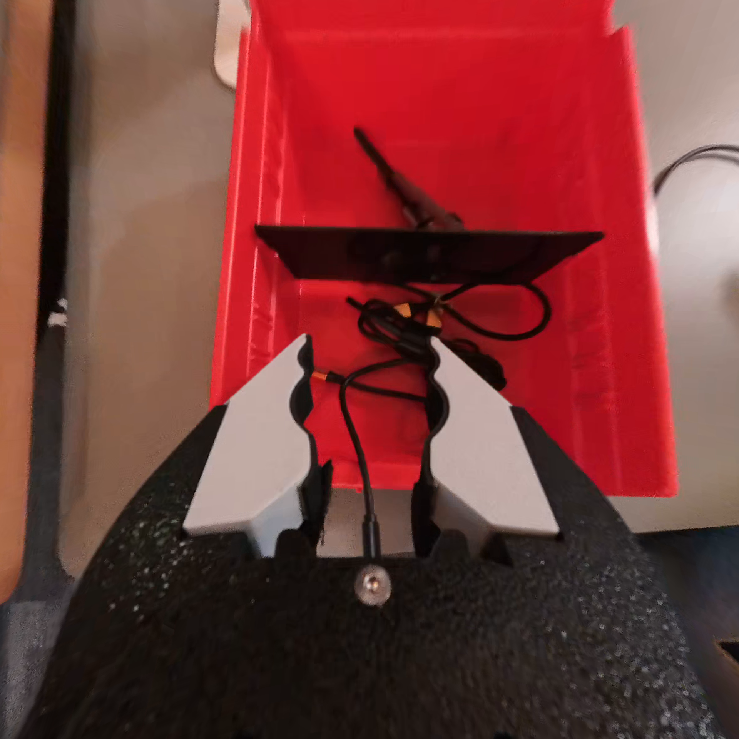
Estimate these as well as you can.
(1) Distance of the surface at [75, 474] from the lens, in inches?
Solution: Estimated at 9.6 in.
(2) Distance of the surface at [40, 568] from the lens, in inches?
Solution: Estimated at 9.4 in.
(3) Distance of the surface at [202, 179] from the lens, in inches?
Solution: Estimated at 10.8 in.
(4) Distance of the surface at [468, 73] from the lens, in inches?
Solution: Estimated at 8.6 in.
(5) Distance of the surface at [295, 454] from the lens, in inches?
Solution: Estimated at 3.0 in.
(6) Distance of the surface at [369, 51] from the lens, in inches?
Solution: Estimated at 8.1 in.
